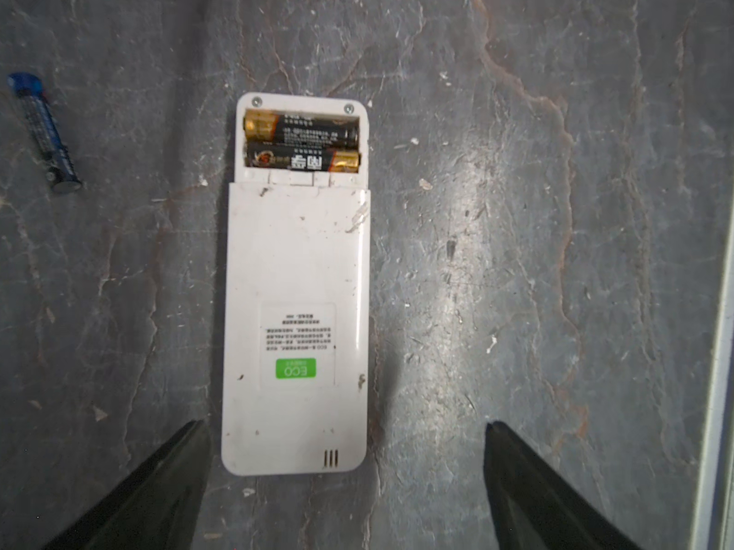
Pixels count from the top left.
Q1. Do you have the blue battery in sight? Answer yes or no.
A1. yes

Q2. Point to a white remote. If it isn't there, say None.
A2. (294, 294)

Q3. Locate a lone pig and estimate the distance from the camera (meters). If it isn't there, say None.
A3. None

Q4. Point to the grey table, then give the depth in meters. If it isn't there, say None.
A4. (518, 239), 0.150 m

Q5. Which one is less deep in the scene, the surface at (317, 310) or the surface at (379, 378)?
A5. Pretty sure it's the surface at (317, 310).

